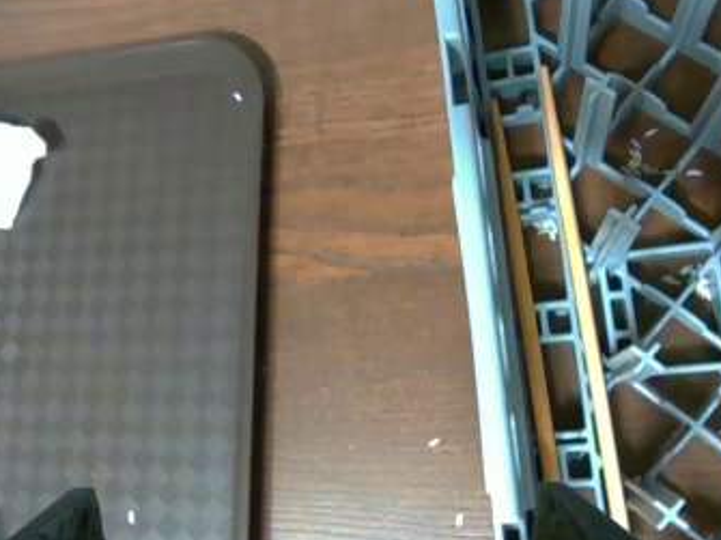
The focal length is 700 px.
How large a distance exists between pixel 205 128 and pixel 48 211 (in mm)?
117

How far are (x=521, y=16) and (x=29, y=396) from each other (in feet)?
1.18

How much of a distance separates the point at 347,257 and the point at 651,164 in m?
0.16

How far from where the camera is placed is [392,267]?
377 mm

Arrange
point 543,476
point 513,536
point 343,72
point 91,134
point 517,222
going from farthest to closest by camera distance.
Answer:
1. point 91,134
2. point 343,72
3. point 517,222
4. point 543,476
5. point 513,536

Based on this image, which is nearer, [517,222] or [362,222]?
[517,222]

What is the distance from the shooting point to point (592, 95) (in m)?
0.27

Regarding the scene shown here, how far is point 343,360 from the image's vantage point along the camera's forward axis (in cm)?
37.3

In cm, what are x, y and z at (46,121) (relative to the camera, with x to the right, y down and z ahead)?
(-20.6, -9.7, 44.9)

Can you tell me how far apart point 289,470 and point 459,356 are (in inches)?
4.27

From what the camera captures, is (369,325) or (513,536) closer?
(513,536)

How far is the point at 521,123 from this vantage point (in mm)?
363

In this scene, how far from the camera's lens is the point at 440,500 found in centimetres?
34.8

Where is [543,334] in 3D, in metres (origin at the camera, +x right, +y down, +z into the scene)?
(0.086, 0.031, 0.335)

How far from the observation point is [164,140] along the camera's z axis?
1.395ft

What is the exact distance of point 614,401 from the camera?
33.2 centimetres

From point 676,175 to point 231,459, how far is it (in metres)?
0.27

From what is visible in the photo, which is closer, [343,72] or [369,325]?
[369,325]

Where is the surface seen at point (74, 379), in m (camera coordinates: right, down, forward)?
(-0.171, 0.066, 0.407)

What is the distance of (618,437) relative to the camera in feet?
1.08

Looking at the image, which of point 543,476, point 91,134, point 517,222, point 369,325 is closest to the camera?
point 543,476

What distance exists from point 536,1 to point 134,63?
245 mm

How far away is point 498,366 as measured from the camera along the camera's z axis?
25.6cm
